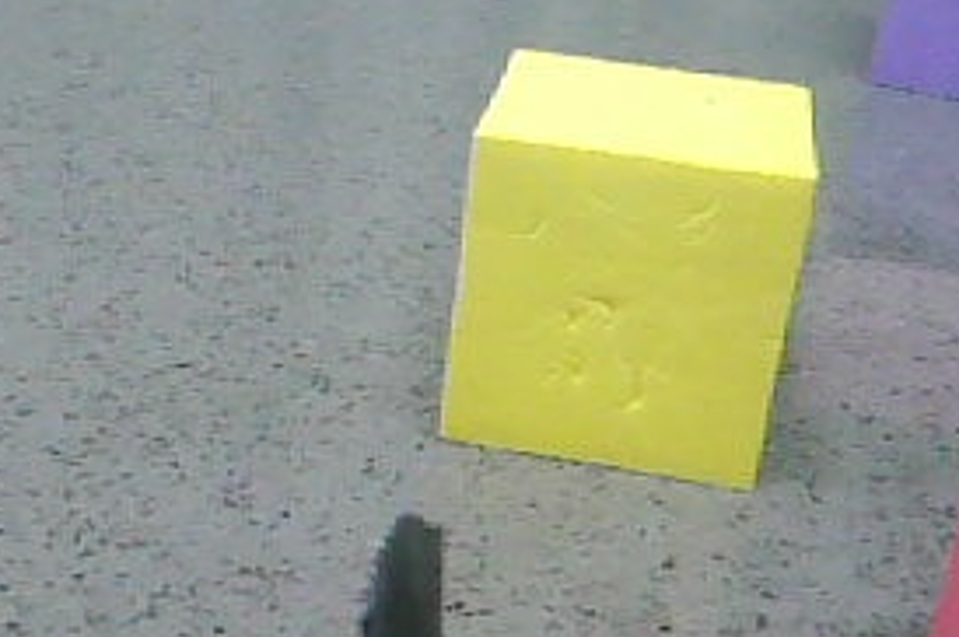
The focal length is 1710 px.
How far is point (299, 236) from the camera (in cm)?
42.1
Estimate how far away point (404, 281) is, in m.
0.399
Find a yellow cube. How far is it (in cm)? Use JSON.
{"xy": [635, 232], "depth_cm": 30.4}
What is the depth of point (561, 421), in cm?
32.2
